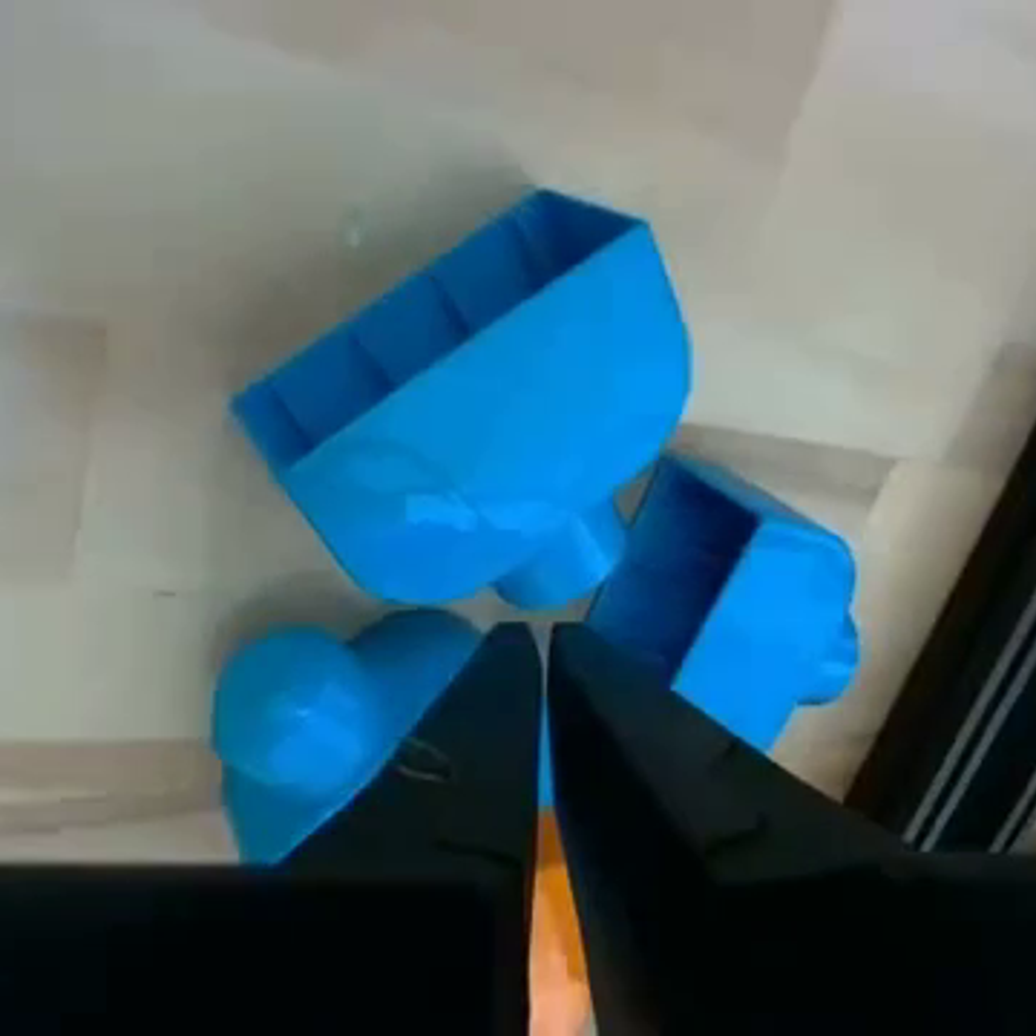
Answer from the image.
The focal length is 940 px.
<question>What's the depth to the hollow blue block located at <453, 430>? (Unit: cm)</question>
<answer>13.4 cm.</answer>
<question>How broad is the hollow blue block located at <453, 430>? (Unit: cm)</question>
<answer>6.3 cm.</answer>
